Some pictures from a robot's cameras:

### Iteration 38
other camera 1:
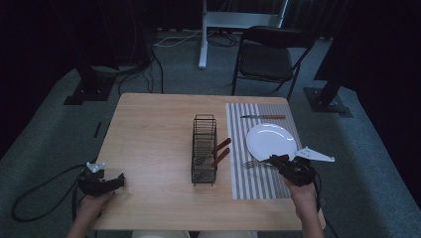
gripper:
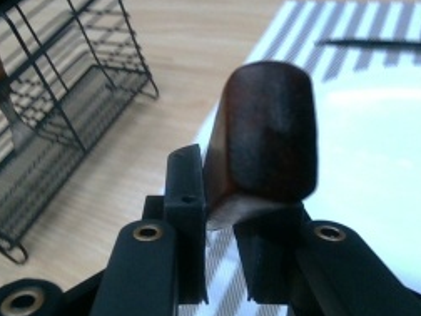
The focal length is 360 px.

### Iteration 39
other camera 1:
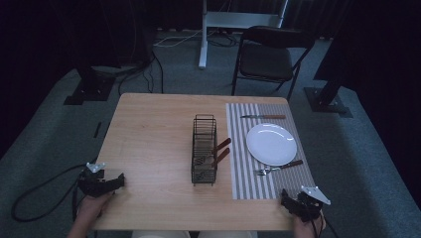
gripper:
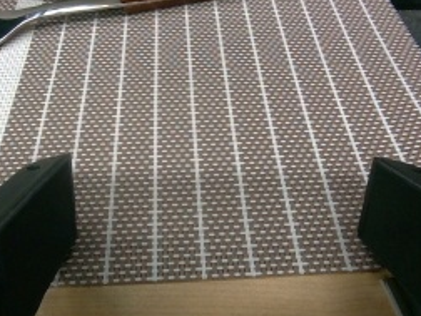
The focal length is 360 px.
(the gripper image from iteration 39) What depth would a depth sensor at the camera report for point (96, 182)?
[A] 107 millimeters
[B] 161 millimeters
A
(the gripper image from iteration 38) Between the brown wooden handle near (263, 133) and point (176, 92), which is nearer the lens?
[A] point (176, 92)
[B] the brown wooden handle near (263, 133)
B
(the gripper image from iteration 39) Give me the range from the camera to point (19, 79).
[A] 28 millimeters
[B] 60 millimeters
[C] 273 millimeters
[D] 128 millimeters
D
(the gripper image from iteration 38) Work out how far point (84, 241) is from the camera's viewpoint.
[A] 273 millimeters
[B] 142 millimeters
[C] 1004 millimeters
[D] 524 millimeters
A
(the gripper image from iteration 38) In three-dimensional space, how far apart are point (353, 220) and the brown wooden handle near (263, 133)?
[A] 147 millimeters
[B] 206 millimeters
B
